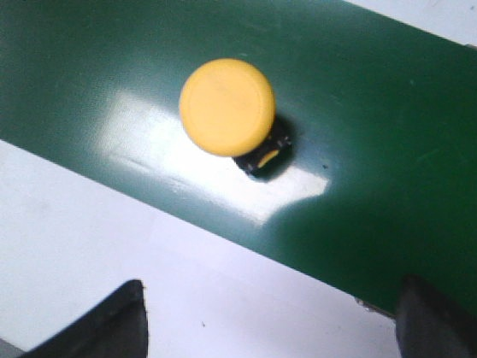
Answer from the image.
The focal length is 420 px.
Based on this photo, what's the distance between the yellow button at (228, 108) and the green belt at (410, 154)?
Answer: 11.5 centimetres.
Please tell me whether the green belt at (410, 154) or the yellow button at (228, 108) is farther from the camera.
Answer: The green belt.
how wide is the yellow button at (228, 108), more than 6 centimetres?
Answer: Nope.
